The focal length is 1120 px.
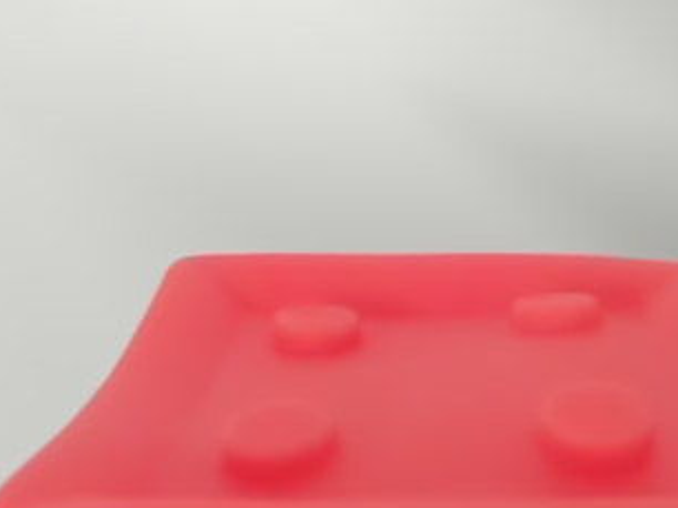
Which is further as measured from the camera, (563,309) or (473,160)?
(473,160)

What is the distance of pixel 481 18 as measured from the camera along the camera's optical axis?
0.670 ft

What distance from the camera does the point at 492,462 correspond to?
0.073 metres

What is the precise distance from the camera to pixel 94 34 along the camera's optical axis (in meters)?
0.214

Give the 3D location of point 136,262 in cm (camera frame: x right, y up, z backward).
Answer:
(-3.9, -0.2, -22.6)

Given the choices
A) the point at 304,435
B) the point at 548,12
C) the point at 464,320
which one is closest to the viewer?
the point at 304,435

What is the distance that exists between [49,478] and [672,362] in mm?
46

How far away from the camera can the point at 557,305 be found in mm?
94

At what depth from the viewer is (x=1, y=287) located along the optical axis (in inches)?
9.07

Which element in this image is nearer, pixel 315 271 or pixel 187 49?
pixel 315 271

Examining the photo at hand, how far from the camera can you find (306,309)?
0.309 feet

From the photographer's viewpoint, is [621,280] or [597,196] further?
[597,196]

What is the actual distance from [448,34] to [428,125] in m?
0.017

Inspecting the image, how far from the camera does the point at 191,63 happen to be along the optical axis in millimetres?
213

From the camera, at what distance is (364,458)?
0.074m

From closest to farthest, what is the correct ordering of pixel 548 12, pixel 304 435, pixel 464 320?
pixel 304 435 → pixel 464 320 → pixel 548 12

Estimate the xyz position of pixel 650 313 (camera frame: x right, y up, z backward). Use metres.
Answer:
(0.027, -0.005, -0.096)

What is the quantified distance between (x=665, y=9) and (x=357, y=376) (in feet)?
0.453

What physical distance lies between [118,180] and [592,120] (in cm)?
9.1

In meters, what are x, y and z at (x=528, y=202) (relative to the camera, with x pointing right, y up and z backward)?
(0.036, 0.010, -0.213)

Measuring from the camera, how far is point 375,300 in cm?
10.0

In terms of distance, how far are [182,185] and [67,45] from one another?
33mm
